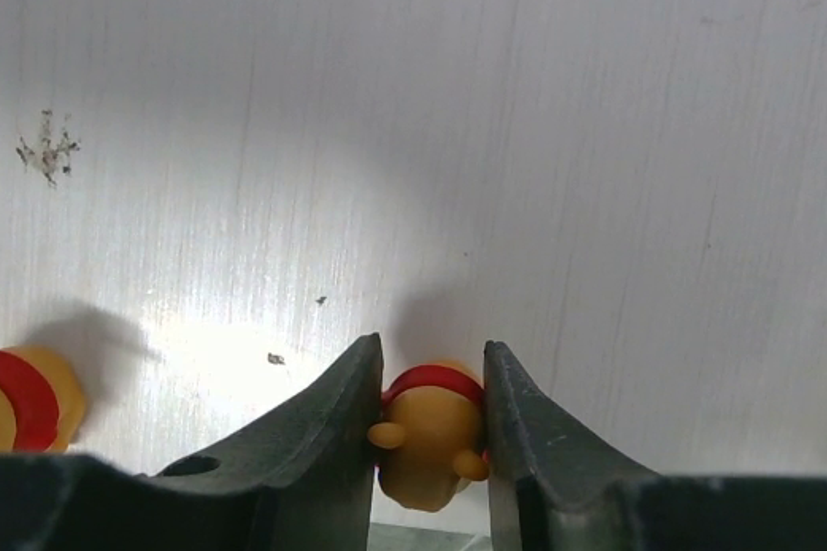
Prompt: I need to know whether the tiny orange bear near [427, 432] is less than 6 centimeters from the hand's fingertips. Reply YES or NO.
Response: YES

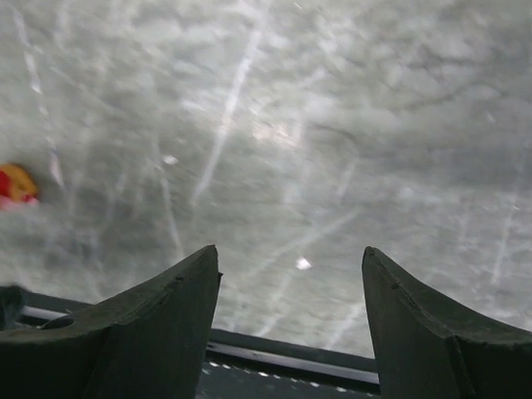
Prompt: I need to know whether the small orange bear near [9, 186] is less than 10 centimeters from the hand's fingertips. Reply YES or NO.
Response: NO

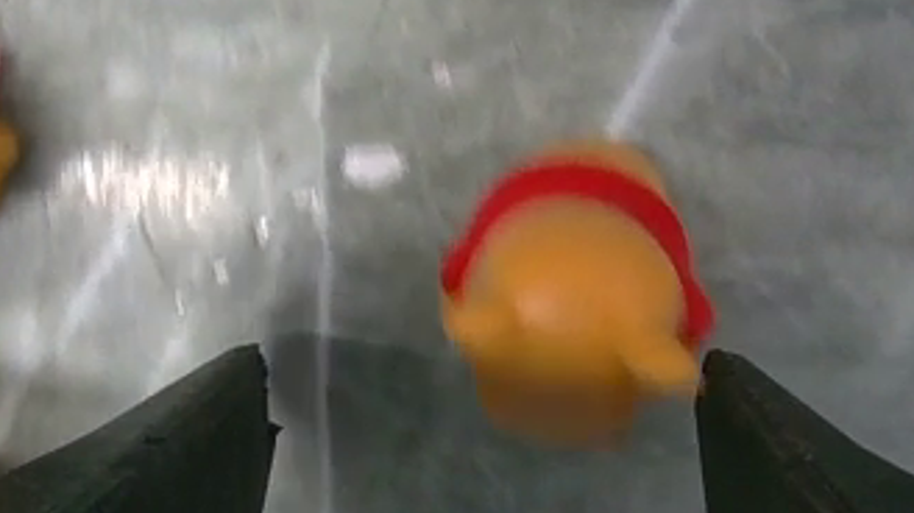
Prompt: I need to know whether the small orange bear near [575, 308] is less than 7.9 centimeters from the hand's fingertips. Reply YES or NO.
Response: YES

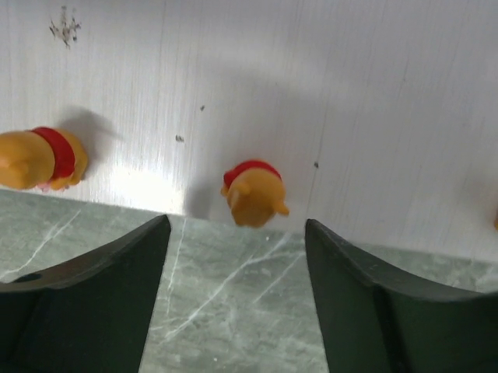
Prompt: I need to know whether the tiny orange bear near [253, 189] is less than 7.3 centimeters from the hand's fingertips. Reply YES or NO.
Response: YES

